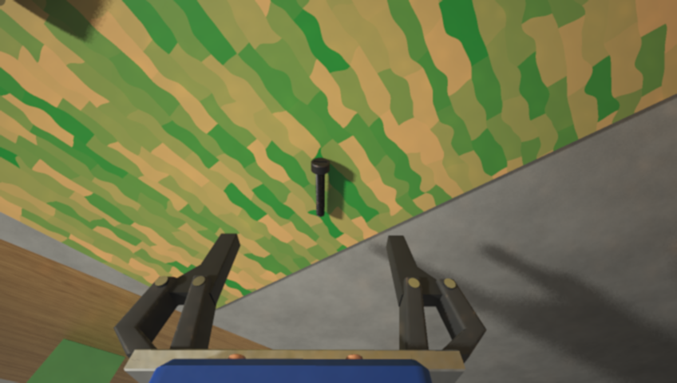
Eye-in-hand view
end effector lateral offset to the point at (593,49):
13.3 cm right
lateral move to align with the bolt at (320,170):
0.3 cm right
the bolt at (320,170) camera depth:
14.6 cm
